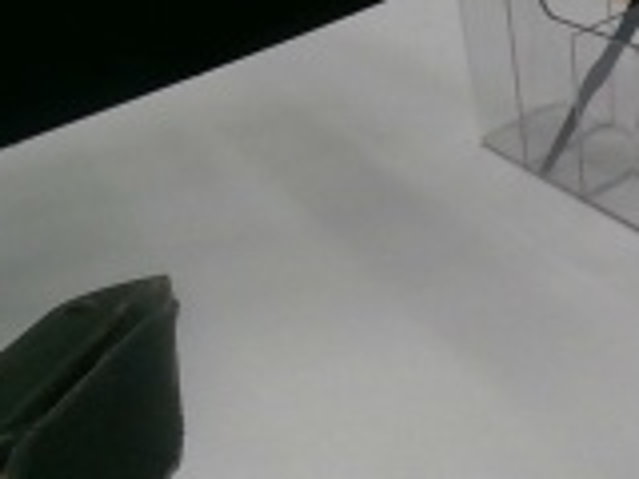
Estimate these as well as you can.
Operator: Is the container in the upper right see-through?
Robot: Yes, you can see right through its clear walls.
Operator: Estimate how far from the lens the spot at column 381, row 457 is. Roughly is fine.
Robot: Around 29 cm.
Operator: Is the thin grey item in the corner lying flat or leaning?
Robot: It is leaning at a slant inside the clear container.
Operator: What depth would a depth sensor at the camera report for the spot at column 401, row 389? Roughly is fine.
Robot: Around 32 cm.
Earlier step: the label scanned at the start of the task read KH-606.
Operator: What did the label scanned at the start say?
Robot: The label read KH-606.
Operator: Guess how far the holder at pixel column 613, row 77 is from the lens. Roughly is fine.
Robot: Around 33 cm.
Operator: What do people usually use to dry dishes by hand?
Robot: A tea towel
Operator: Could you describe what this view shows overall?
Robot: A plain, pale surface fills most of the view, with a black area beyond its edge at the upper left. A clear container with a slim dark item leaning inside stands at the upper right. A dark, tapered shape, probably part of the gripper, pokes in at the lower left.
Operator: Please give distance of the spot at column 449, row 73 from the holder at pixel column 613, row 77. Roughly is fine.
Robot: Around 20 cm.
